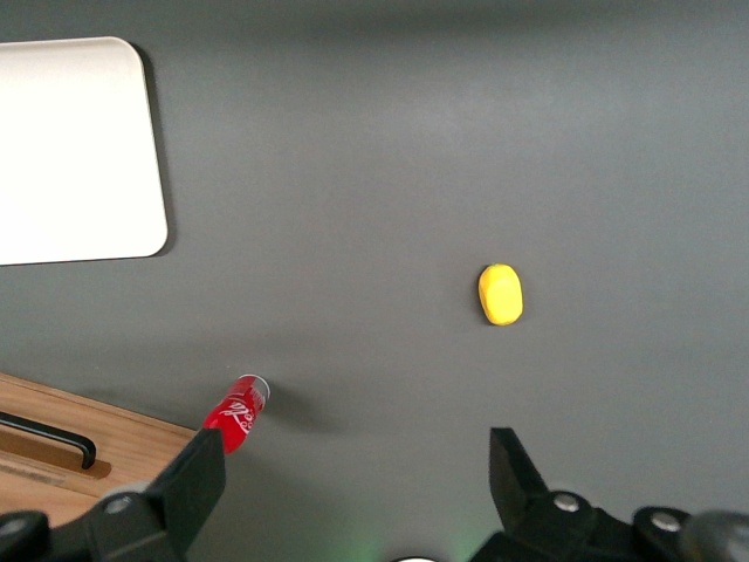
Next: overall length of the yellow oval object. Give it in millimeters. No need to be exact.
79 millimetres

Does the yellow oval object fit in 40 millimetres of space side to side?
no

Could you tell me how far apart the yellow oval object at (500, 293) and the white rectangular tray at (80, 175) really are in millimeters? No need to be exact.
562 millimetres

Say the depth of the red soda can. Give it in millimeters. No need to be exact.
585 millimetres

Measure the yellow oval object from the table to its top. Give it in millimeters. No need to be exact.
41 millimetres

